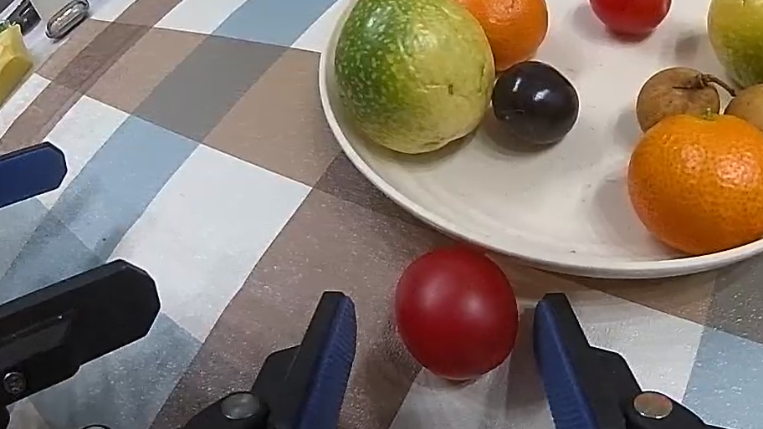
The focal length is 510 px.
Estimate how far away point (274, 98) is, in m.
0.209
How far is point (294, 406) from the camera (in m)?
0.078
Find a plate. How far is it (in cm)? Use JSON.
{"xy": [554, 206], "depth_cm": 14.6}
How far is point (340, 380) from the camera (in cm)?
10.1
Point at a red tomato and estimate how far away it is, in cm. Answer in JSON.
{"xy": [457, 313], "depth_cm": 10.7}
